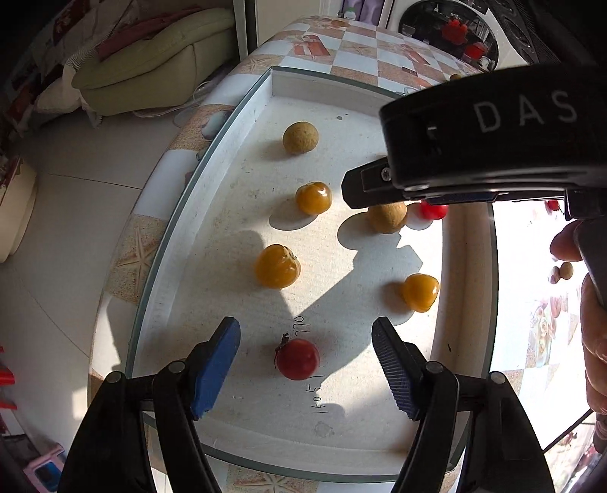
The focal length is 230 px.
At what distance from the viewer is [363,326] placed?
137 mm

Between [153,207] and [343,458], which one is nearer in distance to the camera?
[343,458]

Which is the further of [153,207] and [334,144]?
[334,144]

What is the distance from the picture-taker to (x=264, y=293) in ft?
0.456

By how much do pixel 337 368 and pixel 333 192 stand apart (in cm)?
11.8

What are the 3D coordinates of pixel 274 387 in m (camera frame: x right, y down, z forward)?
(-0.019, 0.076, 0.124)

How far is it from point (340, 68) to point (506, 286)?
1.035ft

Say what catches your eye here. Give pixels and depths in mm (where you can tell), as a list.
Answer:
- red tomato [297,359]: 111 mm
- floor [76,212]
- white tray [243,212]: 154 mm

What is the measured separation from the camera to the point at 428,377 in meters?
0.067

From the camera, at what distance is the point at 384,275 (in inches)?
5.78

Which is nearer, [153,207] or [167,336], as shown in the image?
[167,336]

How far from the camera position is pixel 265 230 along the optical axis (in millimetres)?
151

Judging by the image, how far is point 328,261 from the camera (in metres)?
0.147

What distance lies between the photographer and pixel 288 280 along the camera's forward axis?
0.410 ft

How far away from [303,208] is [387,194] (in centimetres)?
6.4

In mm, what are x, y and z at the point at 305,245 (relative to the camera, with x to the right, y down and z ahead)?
(0, -8, 149)

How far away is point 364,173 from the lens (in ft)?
0.308

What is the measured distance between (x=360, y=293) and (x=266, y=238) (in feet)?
0.227
